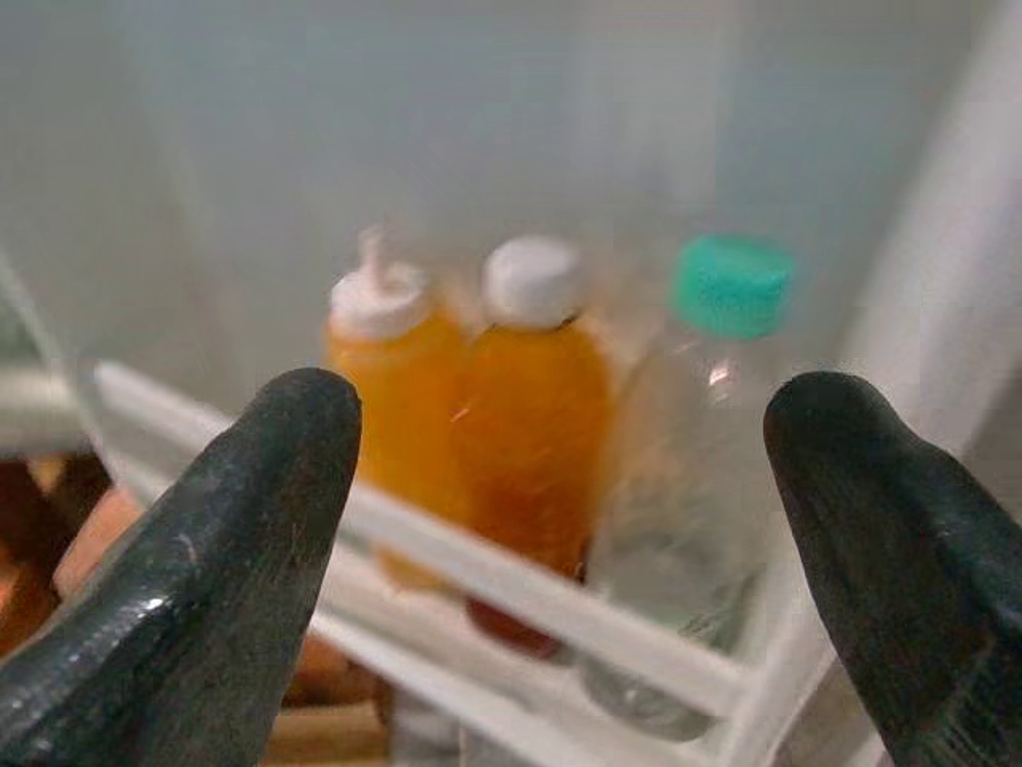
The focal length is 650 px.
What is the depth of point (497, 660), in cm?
26.0
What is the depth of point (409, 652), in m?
0.292
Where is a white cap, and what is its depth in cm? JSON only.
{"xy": [534, 272], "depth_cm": 19.5}
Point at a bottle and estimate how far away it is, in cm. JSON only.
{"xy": [534, 414], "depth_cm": 21.5}
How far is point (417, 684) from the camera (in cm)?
29.2
